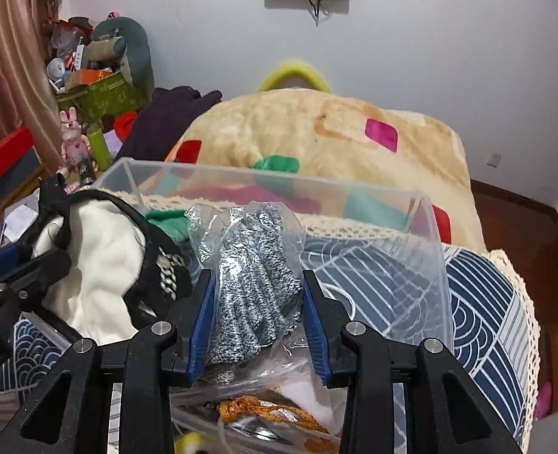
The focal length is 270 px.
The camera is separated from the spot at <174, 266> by 135 millimeters.
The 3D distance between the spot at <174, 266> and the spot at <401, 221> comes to 158 millimeters.
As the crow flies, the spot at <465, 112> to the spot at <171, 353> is 1632 millimeters.
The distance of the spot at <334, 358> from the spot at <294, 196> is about 137 millimeters.
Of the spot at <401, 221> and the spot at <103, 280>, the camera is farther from the spot at <401, 221>.
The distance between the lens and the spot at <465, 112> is 1103 millimeters.
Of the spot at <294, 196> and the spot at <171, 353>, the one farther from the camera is the spot at <294, 196>.
